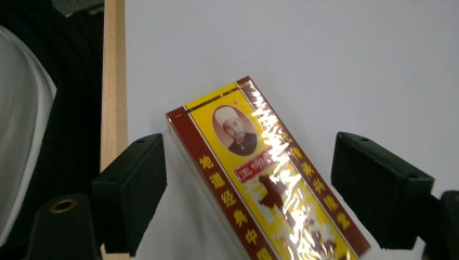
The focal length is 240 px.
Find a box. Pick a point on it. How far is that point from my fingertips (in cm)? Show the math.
Where the fingertips would meet: at (247, 143), depth ~ 11.2 cm
Box: at (287, 220), depth ~ 12.5 cm
Forward = object depth - fingertip depth = 12.5 - 11.2 = 1.3 cm
Right of the fingertips ~ 2.2 cm
Down from the fingertips ~ 4.2 cm
Total distance = sqrt(forward**2 + right**2 + down**2) = sqrt(1.3**2 + 2.2**2 + 4.2**2) = 4.9 cm
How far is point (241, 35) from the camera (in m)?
0.191
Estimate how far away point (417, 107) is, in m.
0.201
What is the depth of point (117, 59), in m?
0.185
